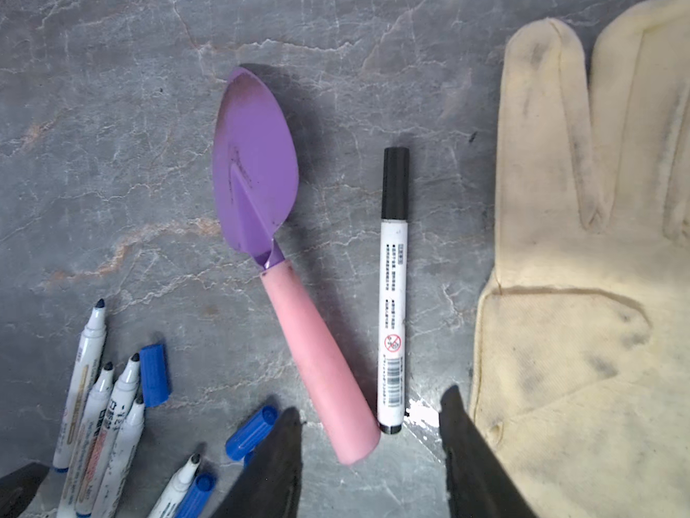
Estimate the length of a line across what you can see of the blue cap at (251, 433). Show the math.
Actual size ≈ 3.7 cm
Edges: (228, 456), (276, 410)
Size in pixels = √((276 - 228)² + (456 - 410)²) = 66 px
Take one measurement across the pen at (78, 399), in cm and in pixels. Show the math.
Actual size ≈ 12.4 cm
Edges: (62, 472), (101, 299)
Size in pixels = √((101 - 62)² + (472 - 299)²) = 177 px
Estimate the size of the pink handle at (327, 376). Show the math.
Actual size ≈ 9.8 cm
Edges: (275, 265), (365, 456)
Size in pixels = √((365 - 275)² + (456 - 265)²) = 211 px
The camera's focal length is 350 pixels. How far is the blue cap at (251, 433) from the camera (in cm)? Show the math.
Depth = focal length × actual size / size in pixels = 350 × 3.7 / 66 = 19.6 cm
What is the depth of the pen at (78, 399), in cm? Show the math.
Depth = focal length × actual size / size in pixels = 350 × 12.4 / 177 = 24.5 cm
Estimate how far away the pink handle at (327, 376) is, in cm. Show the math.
Depth = focal length × actual size / size in pixels = 350 × 9.8 / 211 = 16.3 cm
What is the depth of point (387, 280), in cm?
17.5
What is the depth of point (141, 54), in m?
0.228
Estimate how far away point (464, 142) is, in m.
0.175
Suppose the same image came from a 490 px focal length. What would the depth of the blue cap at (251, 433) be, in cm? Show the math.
Depth = focal length × actual size / size in pixels = 490 × 3.7 / 66 = 27.5 cm
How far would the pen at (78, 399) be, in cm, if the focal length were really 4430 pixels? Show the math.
Depth = focal length × actual size / size in pixels = 4430 × 12.4 / 177 = 310.4 cm
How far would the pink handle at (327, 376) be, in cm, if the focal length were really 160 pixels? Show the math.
Depth = focal length × actual size / size in pixels = 160 × 9.8 / 211 = 7.4 cm
